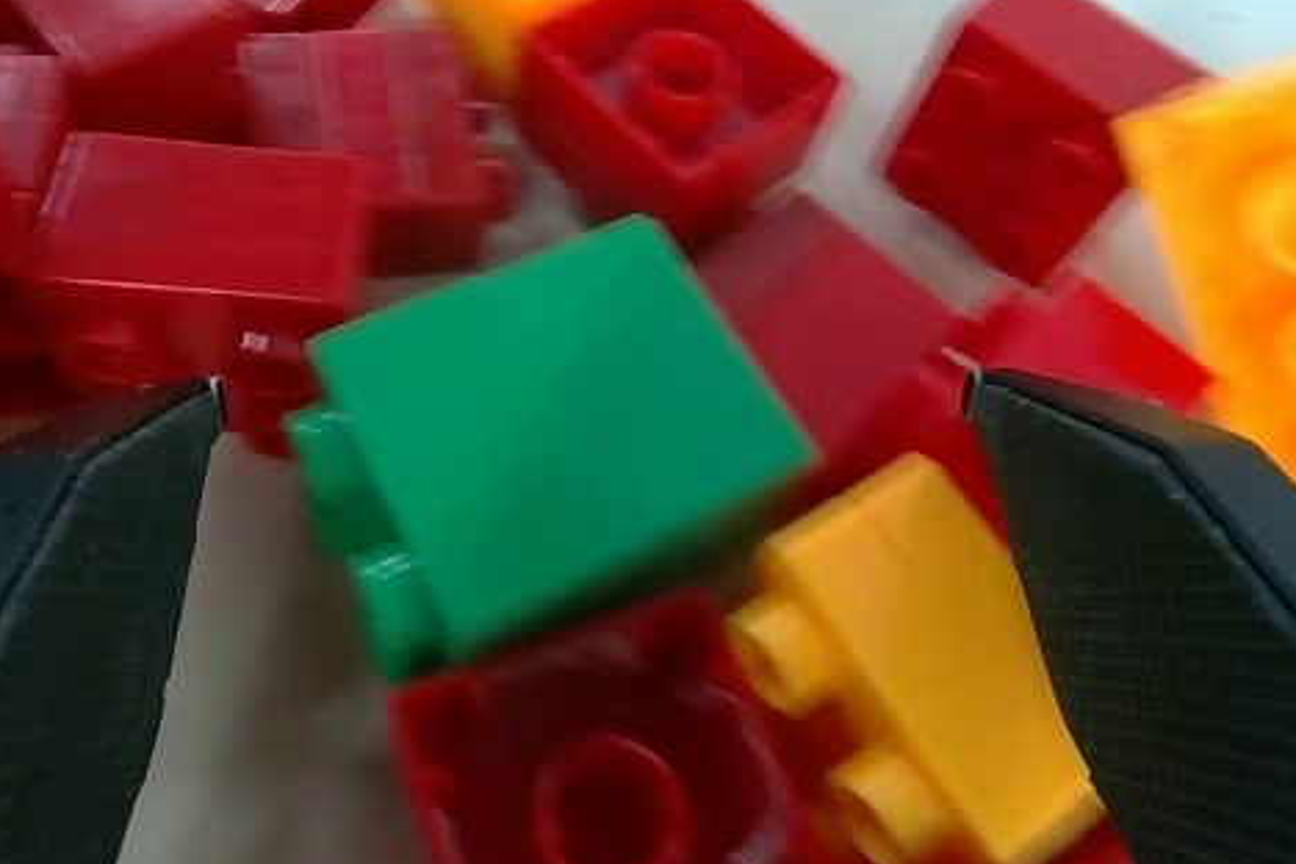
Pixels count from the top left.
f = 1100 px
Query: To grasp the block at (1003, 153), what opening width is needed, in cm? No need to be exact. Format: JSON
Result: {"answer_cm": 3}
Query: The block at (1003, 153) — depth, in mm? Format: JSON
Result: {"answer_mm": 141}
